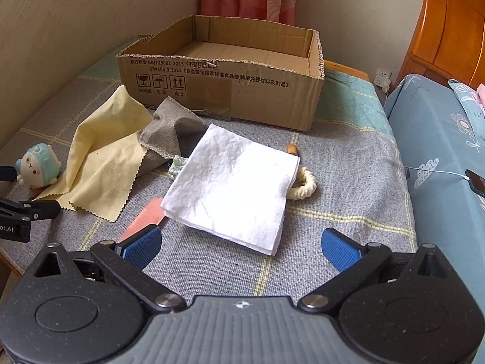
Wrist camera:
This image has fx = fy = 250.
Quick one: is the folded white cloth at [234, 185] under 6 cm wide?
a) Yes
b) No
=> b
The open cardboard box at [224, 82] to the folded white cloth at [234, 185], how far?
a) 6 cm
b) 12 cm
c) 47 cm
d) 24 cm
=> b
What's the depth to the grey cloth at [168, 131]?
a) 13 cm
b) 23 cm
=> b
